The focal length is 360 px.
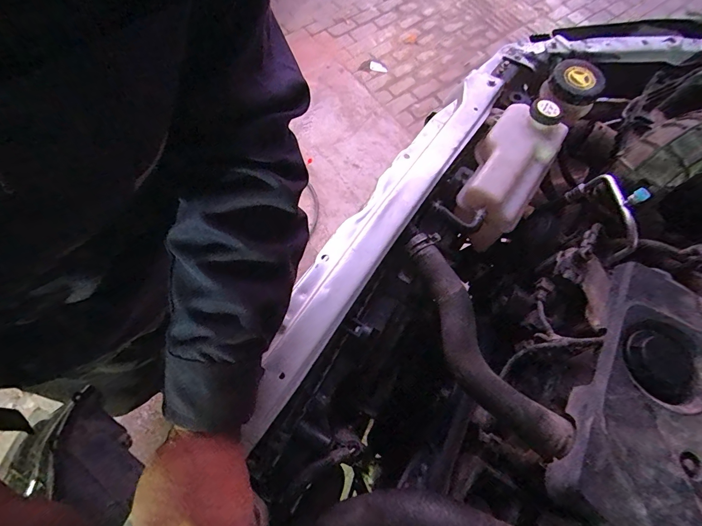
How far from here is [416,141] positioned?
0.562 meters

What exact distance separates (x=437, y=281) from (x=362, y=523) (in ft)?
0.933

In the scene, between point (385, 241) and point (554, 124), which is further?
point (554, 124)

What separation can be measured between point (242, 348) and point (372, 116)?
200.9cm

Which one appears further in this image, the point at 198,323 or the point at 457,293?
the point at 457,293

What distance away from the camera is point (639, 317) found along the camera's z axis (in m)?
0.432

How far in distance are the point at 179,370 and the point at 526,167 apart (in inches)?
21.09

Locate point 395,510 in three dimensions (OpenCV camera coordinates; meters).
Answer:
(0.046, 0.258, 0.371)

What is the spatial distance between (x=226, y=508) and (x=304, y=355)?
0.508 feet

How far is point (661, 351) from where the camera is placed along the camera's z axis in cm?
41.0

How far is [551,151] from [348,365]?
0.451 meters

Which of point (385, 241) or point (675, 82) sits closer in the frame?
point (385, 241)

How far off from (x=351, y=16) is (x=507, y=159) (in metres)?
2.350

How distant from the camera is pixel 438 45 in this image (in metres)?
2.323

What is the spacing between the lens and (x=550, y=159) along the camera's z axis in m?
0.557

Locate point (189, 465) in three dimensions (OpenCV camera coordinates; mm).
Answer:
(-110, 138, 243)

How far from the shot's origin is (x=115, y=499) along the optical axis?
1.299 ft

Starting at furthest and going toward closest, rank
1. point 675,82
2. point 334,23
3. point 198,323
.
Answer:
point 334,23
point 675,82
point 198,323

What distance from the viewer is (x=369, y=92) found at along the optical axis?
2.146 metres

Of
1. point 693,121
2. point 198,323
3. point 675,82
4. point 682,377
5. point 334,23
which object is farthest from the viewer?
point 334,23

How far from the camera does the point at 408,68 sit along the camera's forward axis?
2278mm

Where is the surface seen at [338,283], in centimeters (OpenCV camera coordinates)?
(-1.5, 2.3, 41.4)

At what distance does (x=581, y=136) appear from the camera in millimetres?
772
